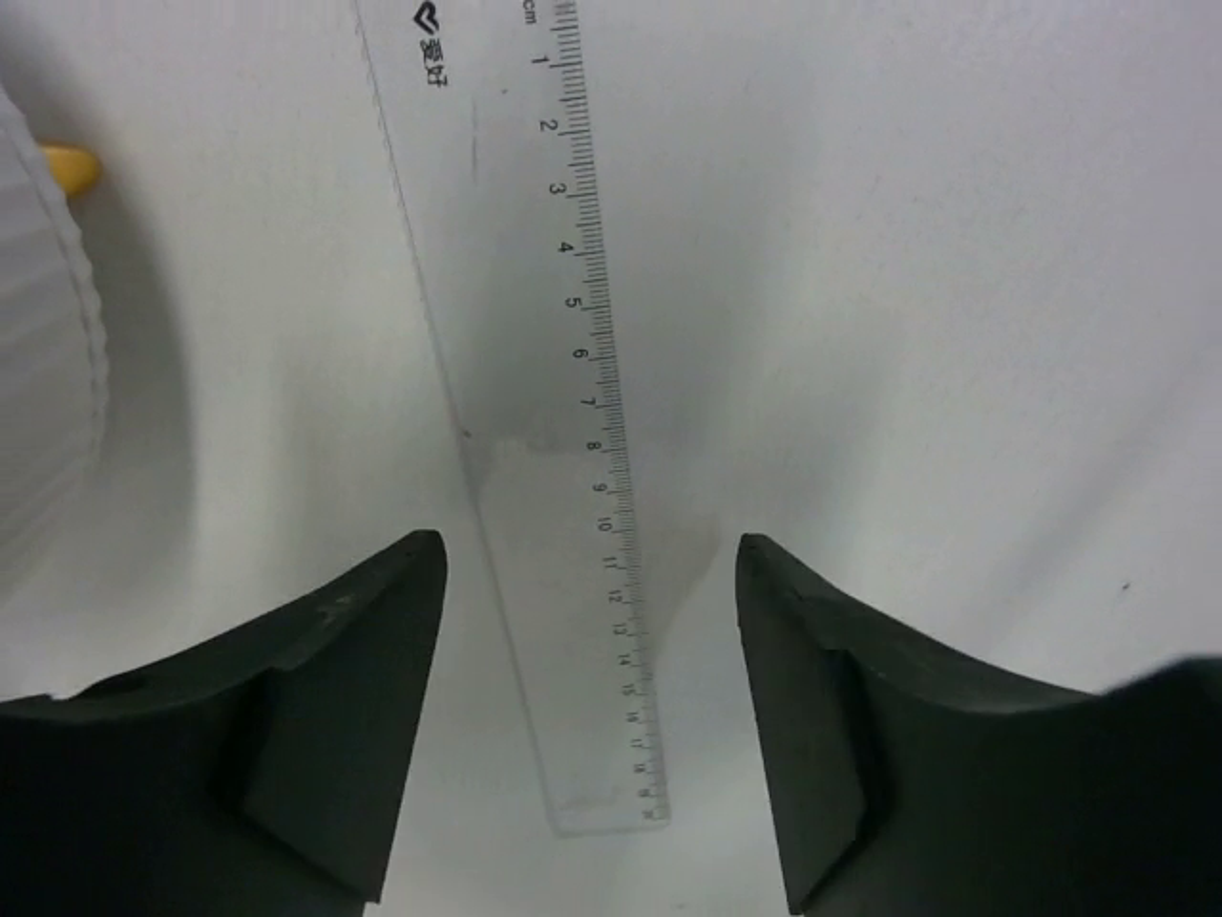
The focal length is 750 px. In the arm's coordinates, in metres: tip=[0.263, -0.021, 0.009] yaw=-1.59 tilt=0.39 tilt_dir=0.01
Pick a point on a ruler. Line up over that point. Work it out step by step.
Ruler: pixel (478, 81)
Spot straight below the gripper: (590, 512)
Offset right in the picture ≈ -0.016 m
Offset up in the picture ≈ 0.084 m
Picture right, in the arm's axes = (cos(yaw), sin(yaw)) = (cos(-1.59), sin(-1.59)) = (-0.019, -1.000)
Picture up, in the arm's axes = (-sin(yaw), cos(yaw)) = (1.000, -0.019)
Move = offset right × picture right + offset up × picture up = -0.016 × (-0.019, -1.000) + 0.084 × (1.000, -0.019) = (0.084, 0.014) m
Target = tip + move = (0.263, -0.021) + (0.084, 0.014) = (0.347, -0.007) m
Distance to move = √(0.084² + 0.014²) = 0.085 m
Lined up before the move (within 0.02 m)? 0.085 ≥ 0.02, so no
